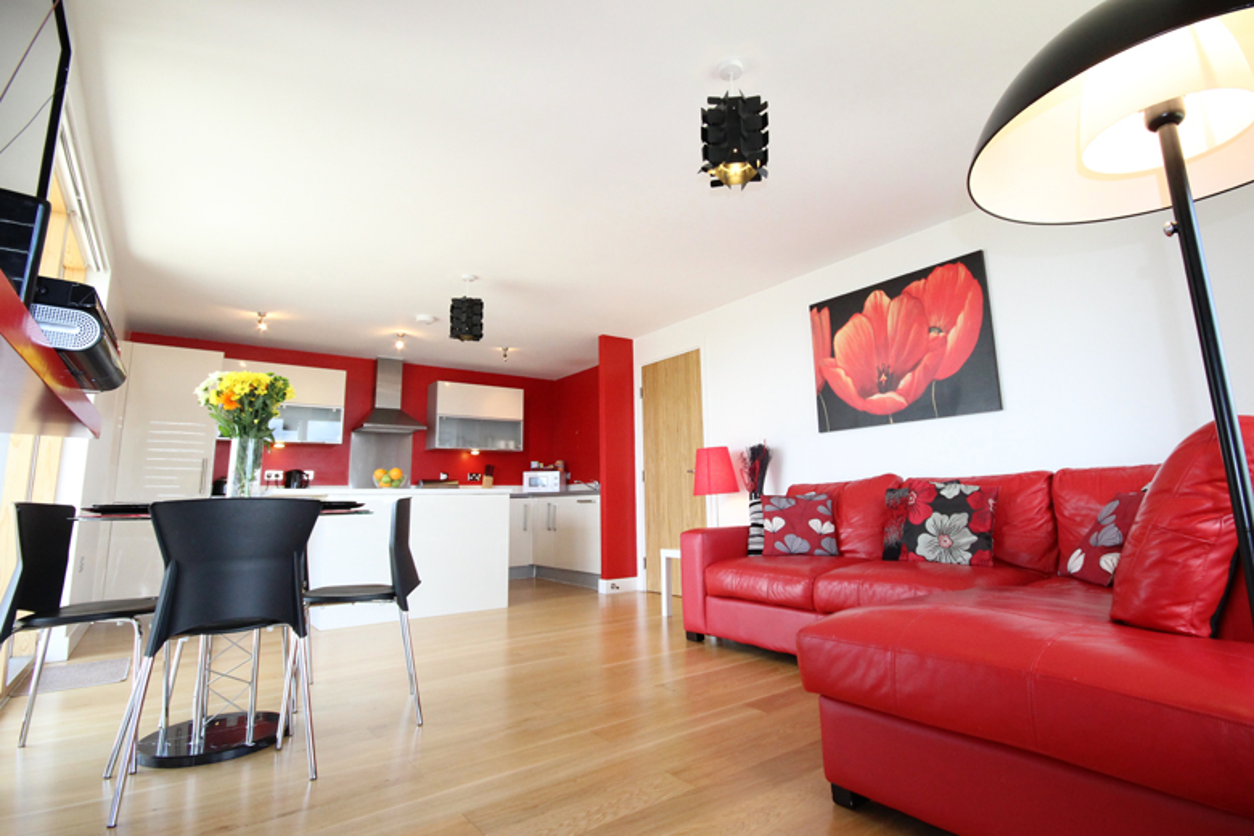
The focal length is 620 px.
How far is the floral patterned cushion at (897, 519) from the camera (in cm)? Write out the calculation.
Endpoints: (897, 488), (893, 560)
True size ≈ 39.4 cm
Apparent size = √((897 - 893)² + (560 - 488)²) = 72 px
Distance = focal length × true size / apparent size = 620 × 39.4 / 72 = 339.3 cm
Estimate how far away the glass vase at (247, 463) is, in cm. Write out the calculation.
Endpoints: (248, 438), (242, 497)
True size ≈ 23.8 cm
Apparent size = √((248 - 242)² + (497 - 438)²) = 59 px
Distance = focal length × true size / apparent size = 620 × 23.8 / 59 = 250.1 cm
